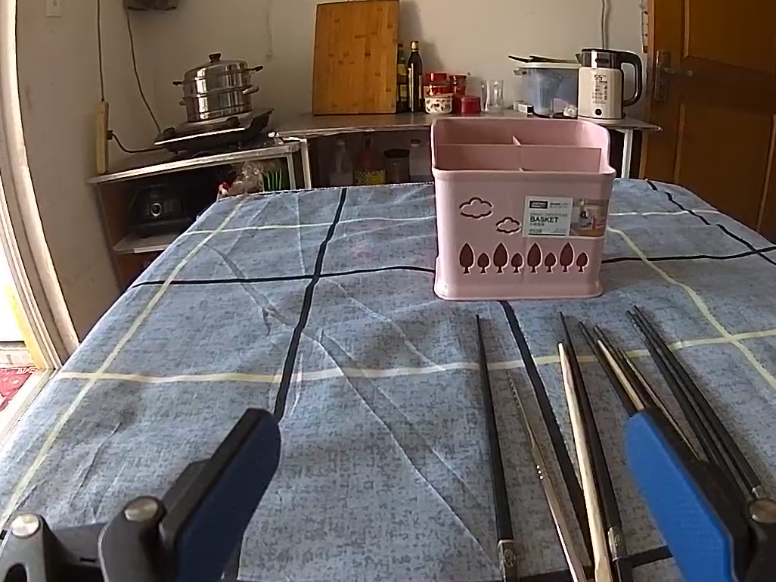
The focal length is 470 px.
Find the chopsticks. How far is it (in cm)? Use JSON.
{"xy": [578, 445], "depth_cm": 23.6}
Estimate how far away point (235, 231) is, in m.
0.55
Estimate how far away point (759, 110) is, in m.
1.45
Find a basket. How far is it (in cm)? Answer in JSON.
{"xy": [522, 218], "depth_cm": 36.3}
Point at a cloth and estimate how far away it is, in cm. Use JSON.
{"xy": [321, 445], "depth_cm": 23.7}
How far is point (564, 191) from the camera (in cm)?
35.1
